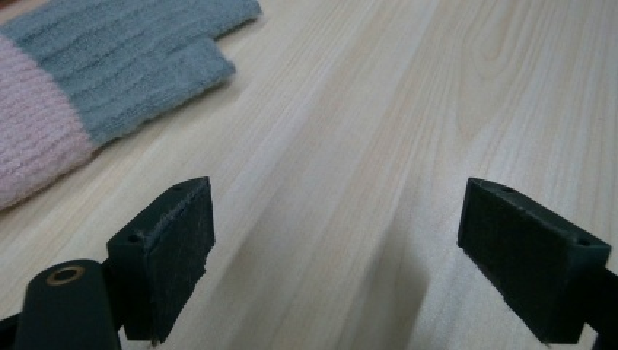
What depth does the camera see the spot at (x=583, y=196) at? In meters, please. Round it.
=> 0.13 m
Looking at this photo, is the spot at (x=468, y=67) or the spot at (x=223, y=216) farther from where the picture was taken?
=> the spot at (x=468, y=67)
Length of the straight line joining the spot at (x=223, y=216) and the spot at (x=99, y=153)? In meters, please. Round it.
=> 0.06 m
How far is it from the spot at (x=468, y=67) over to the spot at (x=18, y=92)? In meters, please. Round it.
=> 0.20 m
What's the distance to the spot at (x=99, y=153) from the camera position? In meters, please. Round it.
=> 0.13 m
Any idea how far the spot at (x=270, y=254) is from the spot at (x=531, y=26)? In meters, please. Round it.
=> 0.18 m
